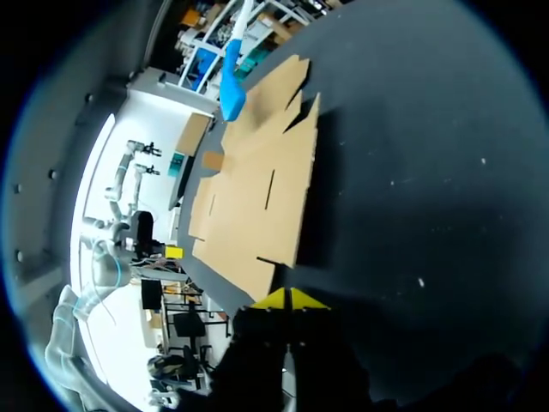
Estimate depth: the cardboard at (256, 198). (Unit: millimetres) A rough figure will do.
196 millimetres
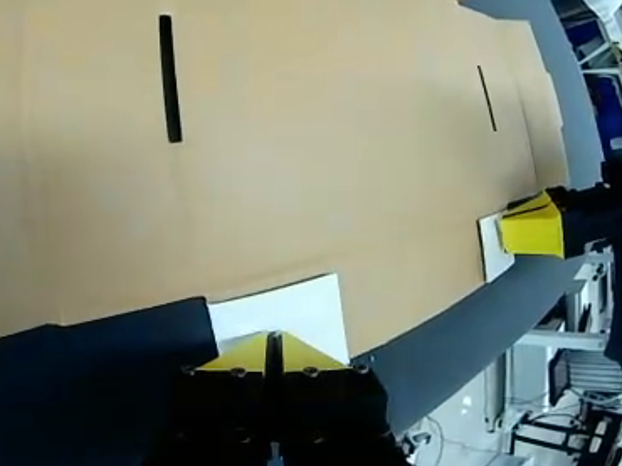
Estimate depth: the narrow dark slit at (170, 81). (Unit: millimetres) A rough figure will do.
97 millimetres
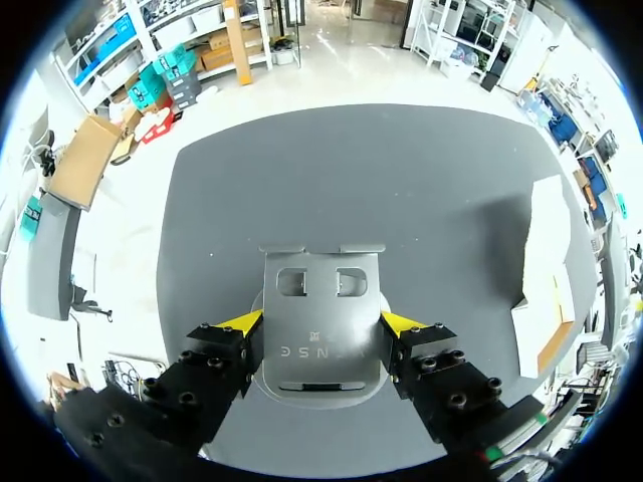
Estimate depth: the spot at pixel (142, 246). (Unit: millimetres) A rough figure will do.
1058 millimetres
